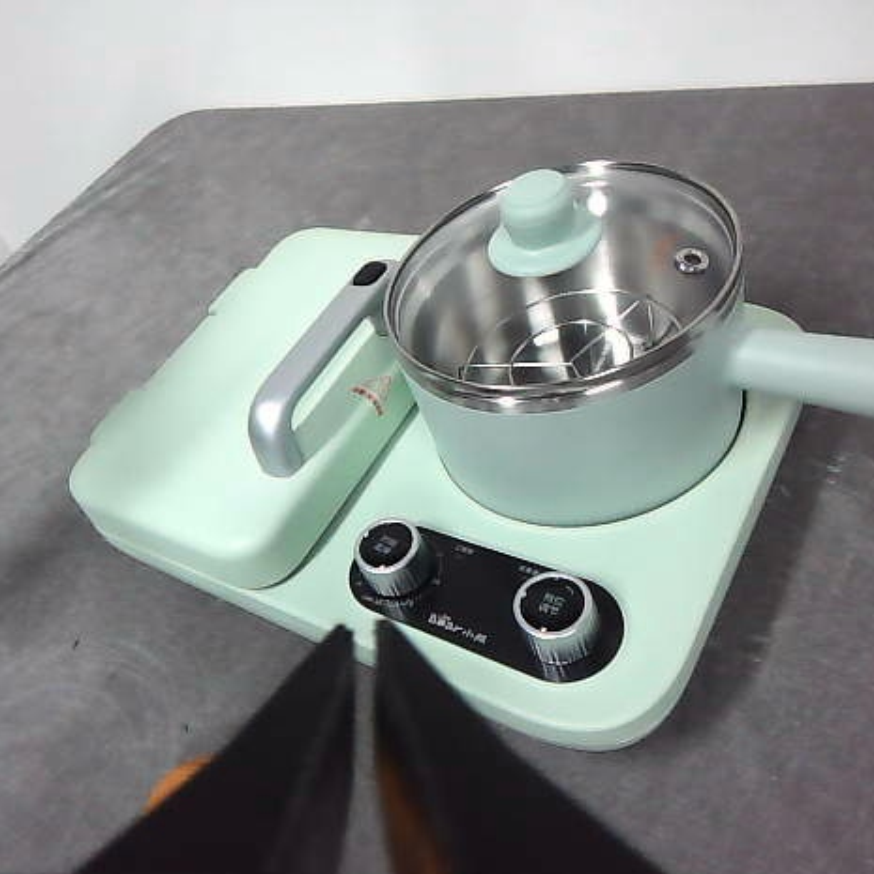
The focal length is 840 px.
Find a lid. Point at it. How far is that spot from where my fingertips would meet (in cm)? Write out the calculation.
Where the fingertips would meet: at (367, 651), depth ≈ 12.3 cm
Lid: at (574, 280), depth ≈ 36.6 cm
Ahead = object depth - fingertip depth = 36.6 - 12.3 = 24.3 cm
Right of the fingertips ≈ 9.1 cm
Down from the fingertips ≈ -10.2 cm
Distance = √(ahead² + right² + down²) = √(24.3² + 9.1² + (-10.2)²) = 27.9 cm
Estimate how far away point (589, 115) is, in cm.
74.4
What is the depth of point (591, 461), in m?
0.36
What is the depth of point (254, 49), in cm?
95.7
